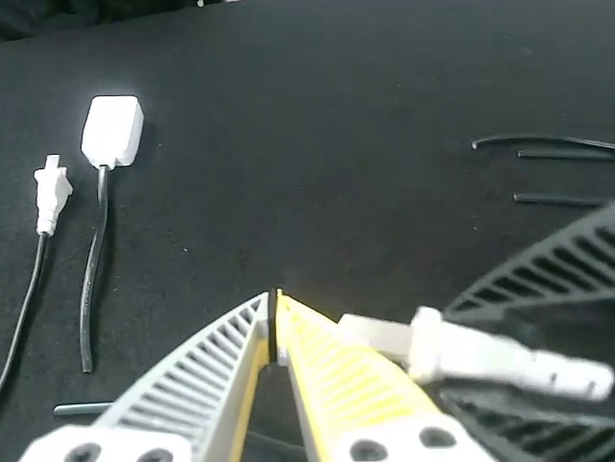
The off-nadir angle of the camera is 34°.
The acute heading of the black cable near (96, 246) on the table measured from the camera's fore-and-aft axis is 14°.
